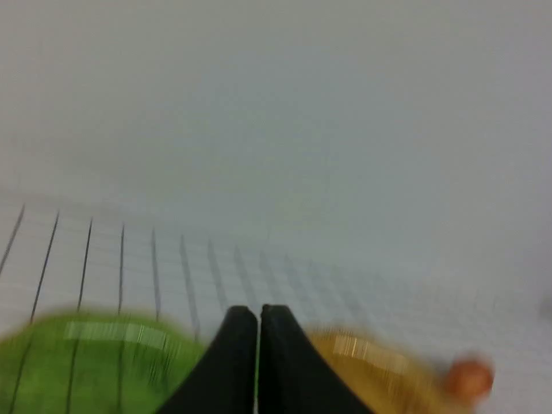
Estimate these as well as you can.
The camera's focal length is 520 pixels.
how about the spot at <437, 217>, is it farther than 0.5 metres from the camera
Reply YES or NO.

YES

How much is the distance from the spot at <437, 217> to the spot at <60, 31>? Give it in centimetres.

~67.2 centimetres

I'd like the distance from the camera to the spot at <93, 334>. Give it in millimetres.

~538 millimetres

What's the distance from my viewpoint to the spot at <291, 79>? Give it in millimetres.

~751 millimetres

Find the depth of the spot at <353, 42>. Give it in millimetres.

~747 millimetres

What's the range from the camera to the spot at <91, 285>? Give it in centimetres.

~66.4 centimetres

